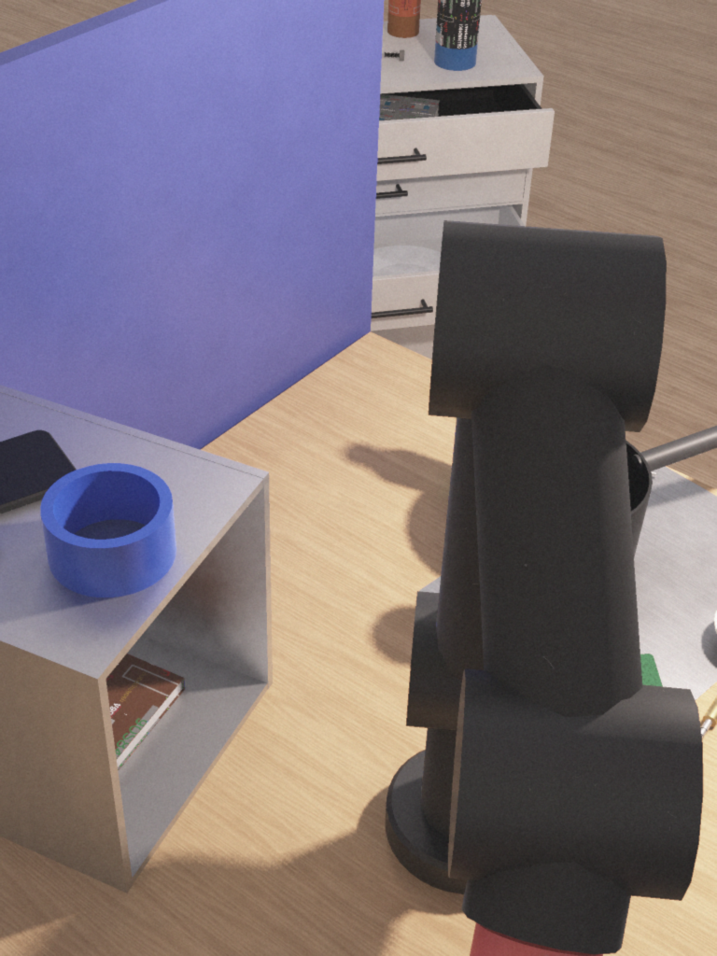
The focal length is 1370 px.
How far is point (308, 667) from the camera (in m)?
1.266
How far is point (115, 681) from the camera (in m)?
1.214
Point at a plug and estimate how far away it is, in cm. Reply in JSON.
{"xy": [709, 718], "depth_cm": 121.9}
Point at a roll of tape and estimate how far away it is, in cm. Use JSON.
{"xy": [104, 502], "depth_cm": 103.1}
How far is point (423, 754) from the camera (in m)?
1.147
